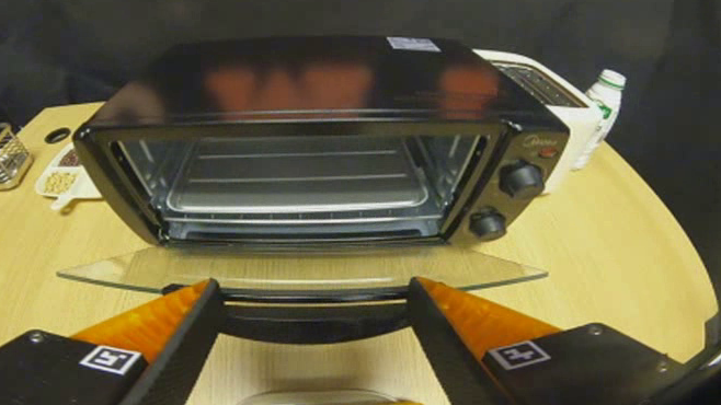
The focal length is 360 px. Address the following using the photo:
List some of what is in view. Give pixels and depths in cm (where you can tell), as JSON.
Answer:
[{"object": "white bottle", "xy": [604, 105]}, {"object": "black toaster oven", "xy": [317, 135]}, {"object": "wire rack", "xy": [295, 189]}, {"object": "white appliance", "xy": [547, 85], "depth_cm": 42.0}]

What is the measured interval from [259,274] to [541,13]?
0.84 metres

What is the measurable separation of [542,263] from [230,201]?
330 millimetres

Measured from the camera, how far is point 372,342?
28.2 centimetres

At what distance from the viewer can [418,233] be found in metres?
0.33

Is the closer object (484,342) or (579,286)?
(484,342)

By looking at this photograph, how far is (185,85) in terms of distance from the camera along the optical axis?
0.815 ft

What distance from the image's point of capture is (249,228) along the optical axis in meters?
0.32

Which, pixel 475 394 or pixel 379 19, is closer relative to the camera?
pixel 475 394

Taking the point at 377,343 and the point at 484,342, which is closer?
the point at 484,342

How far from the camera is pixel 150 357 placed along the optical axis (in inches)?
3.31

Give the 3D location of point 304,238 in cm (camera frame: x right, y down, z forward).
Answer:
(-5.1, 3.8, 32.8)

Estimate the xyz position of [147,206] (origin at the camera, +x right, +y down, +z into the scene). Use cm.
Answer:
(-18.0, 0.8, 26.7)

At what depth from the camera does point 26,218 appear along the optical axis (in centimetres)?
32.8

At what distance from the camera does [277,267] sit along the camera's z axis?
33.4 centimetres

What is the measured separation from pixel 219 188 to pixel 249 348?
170 millimetres

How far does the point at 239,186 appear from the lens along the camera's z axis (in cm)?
32.3

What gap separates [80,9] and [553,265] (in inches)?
40.32
